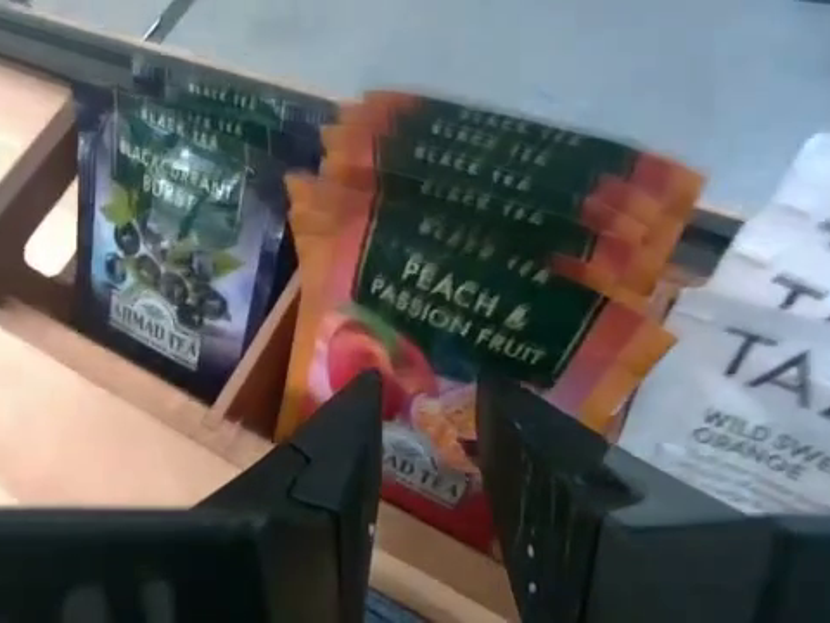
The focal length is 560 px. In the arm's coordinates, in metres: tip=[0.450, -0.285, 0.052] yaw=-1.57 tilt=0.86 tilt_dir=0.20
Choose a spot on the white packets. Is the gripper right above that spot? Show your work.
White packets: pixel (806, 371)
Spot straight below the gripper: (439, 413)
Error right in the image ≈ 0.061 m
Error up in the image ≈ -0.001 m
Image right, in the arm's axes = (cos(yaw), sin(yaw)) = (cos(-1.57), sin(-1.57)) = (0.001, -1.000)
Image up, in the arm's axes = (-sin(yaw), cos(yaw)) = (1.000, 0.001)
Move = error right × image right + error up × image up = 0.061 × (0.001, -1.000) + (-0.001) × (1.000, 0.001) = (-0.001, -0.061) m
Target = tip + move = (0.450, -0.285) + (-0.001, -0.061) = (0.449, -0.346) m
Distance to move = √((-0.001)² + (-0.061)²) = 0.061 m
Lined up (within 0.02 m)? 0.061 ≥ 0.02, so no
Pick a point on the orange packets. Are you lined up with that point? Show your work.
Orange packets: pixel (495, 312)
Spot straight below the gripper: (439, 413)
Error right in the image ≈ 0.013 m
Error up in the image ≈ 0.016 m
Image right, in the arm's axes = (cos(yaw), sin(yaw)) = (cos(-1.57), sin(-1.57)) = (0.001, -1.000)
Image up, in the arm's axes = (-sin(yaw), cos(yaw)) = (1.000, 0.001)
Move = error right × image right + error up × image up = 0.013 × (0.001, -1.000) + 0.016 × (1.000, 0.001) = (0.016, -0.013) m
Target = tip + move = (0.450, -0.285) + (0.016, -0.013) = (0.466, -0.298) m
Distance to move = √(0.016² + (-0.013)²) = 0.021 m
Lined up (within 0.02 m)? 0.021 ≥ 0.02, so no
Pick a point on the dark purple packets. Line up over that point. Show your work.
Dark purple packets: pixel (177, 234)
Spot straight below the gripper: (439, 413)
Error right in the image ≈ -0.069 m
Error up in the image ≈ 0.054 m
Image right, in the arm's axes = (cos(yaw), sin(yaw)) = (cos(-1.57), sin(-1.57)) = (0.001, -1.000)
Image up, in the arm's axes = (-sin(yaw), cos(yaw)) = (1.000, 0.001)
Move = error right × image right + error up × image up = -0.069 × (0.001, -1.000) + 0.054 × (1.000, 0.001) = (0.054, 0.069) m
Target = tip + move = (0.450, -0.285) + (0.054, 0.069) = (0.504, -0.216) m
Distance to move = √(0.054² + 0.069²) = 0.088 m
Lined up before the move (within 0.02 m)? 0.088 ≥ 0.02, so no
